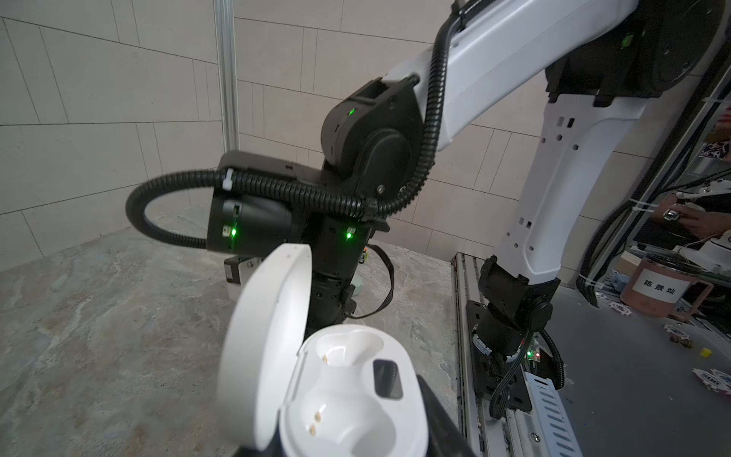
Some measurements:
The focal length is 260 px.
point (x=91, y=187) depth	513 mm.
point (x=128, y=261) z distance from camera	475 mm.
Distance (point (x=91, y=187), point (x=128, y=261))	178 mm.
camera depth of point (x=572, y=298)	589 mm.
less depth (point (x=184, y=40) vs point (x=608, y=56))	Point (x=608, y=56).
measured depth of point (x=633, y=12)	204 mm.
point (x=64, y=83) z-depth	441 mm.
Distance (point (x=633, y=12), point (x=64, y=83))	766 mm.
